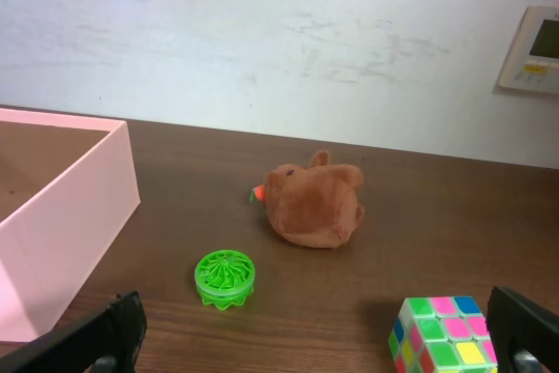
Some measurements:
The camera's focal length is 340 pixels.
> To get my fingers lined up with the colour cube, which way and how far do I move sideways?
Right 3.5 inches.
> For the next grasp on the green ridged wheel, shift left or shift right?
Left.
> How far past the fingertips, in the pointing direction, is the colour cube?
3.5 inches.
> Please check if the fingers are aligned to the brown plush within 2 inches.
No.
